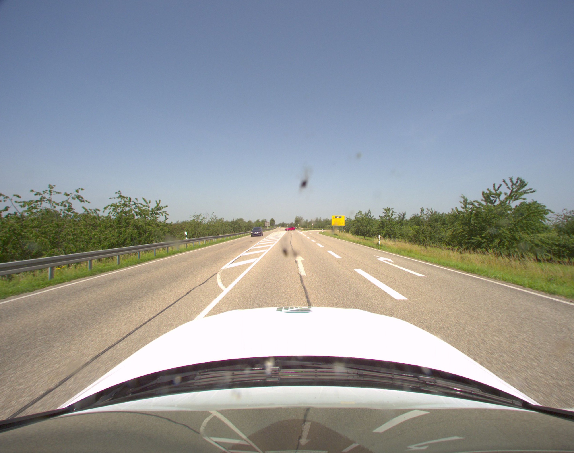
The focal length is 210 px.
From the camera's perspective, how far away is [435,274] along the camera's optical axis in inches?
283

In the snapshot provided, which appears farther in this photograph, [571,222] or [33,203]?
[571,222]

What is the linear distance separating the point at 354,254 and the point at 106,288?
10.8m

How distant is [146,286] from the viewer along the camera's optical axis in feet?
19.4

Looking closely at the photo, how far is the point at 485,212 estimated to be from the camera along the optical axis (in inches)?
744

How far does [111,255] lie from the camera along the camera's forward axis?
8.90 meters

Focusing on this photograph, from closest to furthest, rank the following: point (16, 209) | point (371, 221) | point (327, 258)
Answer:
1. point (327, 258)
2. point (16, 209)
3. point (371, 221)

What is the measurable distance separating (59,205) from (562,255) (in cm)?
4164

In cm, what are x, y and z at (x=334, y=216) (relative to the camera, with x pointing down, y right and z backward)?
(-148, 785, -3833)

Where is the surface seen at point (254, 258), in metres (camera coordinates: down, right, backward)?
(1.67, -1.85, -10.94)

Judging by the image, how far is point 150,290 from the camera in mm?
5584

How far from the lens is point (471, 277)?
6966mm

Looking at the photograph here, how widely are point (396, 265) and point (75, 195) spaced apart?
20.6 meters

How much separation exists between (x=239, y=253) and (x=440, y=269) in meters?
10.2

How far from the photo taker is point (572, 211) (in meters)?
31.9

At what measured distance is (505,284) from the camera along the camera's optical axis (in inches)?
240

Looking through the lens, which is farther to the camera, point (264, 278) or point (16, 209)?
point (16, 209)

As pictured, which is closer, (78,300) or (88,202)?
(78,300)

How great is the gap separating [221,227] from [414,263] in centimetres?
4250

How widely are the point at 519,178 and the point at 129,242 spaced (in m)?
35.6

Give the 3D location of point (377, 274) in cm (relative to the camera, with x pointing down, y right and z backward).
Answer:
(160, 286, -710)

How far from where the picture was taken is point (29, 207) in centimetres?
1313

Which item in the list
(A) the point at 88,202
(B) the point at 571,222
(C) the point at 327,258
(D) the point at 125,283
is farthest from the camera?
(B) the point at 571,222
